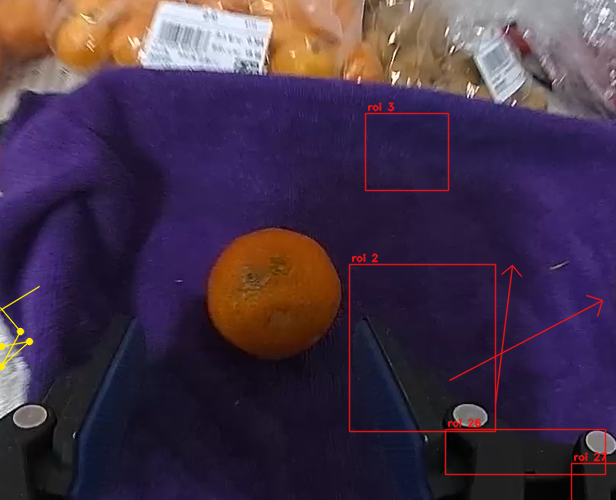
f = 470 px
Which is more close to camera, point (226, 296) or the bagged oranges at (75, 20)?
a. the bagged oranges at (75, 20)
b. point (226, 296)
b. point (226, 296)
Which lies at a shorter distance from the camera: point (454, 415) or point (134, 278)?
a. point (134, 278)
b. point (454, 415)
b. point (454, 415)
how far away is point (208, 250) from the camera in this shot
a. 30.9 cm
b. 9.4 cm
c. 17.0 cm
c. 17.0 cm
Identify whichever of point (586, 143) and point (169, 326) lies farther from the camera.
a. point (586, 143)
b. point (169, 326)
a. point (586, 143)
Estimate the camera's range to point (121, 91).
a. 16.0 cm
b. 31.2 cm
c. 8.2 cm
a. 16.0 cm
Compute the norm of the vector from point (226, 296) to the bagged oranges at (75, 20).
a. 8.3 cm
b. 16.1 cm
b. 16.1 cm
